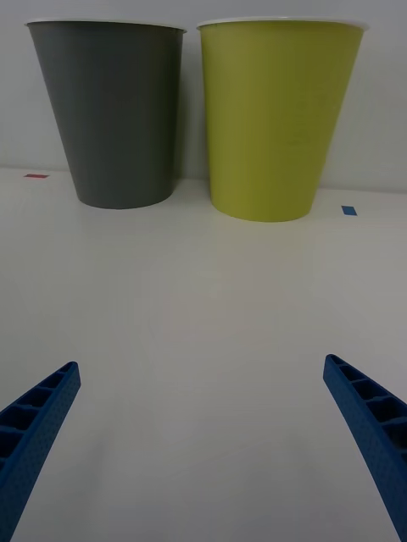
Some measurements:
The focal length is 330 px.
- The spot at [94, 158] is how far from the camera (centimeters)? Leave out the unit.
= 45.5
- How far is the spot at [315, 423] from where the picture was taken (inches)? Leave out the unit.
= 8.3
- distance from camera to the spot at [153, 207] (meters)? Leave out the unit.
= 0.510
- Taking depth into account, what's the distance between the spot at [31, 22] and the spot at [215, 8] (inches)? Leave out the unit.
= 10.1
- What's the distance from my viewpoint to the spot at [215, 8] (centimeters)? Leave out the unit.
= 47.9
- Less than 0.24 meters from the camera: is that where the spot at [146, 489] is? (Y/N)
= Y
